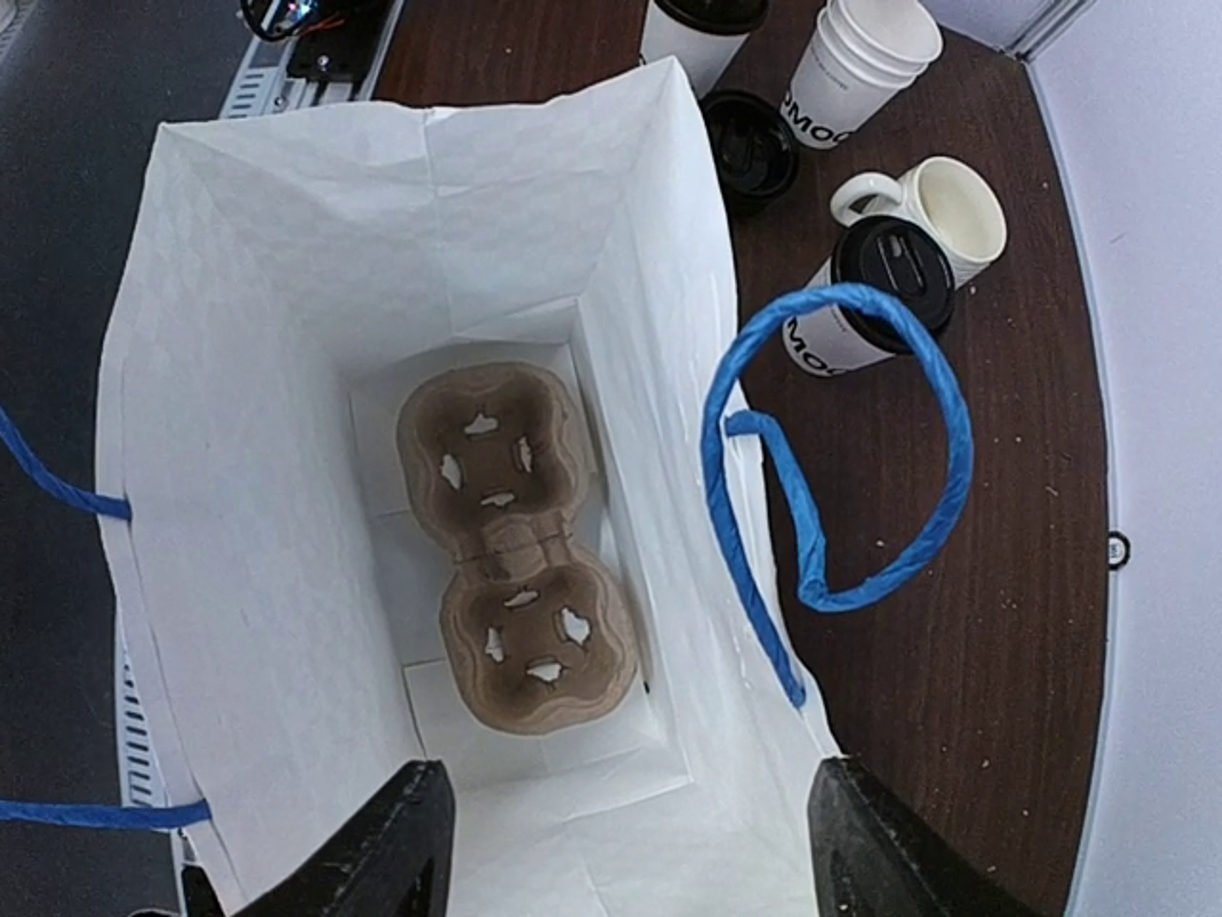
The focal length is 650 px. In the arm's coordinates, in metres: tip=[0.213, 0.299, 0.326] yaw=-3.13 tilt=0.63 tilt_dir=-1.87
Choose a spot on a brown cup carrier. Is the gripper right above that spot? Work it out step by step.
Brown cup carrier: pixel (537, 625)
Spot straight below the gripper: (523, 633)
Offset right in the image ≈ 0.009 m
Offset up in the image ≈ 0.005 m
Image right, in the arm's axes = (cos(yaw), sin(yaw)) = (cos(-3.13), sin(-3.13)) = (-1.000, -0.012)
Image up, in the arm's axes = (-sin(yaw), cos(yaw)) = (0.012, -1.000)
Move = offset right * image right + offset up * image up = 0.009 * (-1.000, -0.012) + 0.005 * (0.012, -1.000) = (-0.009, -0.005) m
Goal = tip + move = (0.213, 0.299) + (-0.009, -0.005) = (0.204, 0.294) m
Length of the move = sqrt((-0.009)^2 + (-0.005)^2) = 0.010 m
Lined up (within 0.02 m)? 0.010 < 0.02, so yes
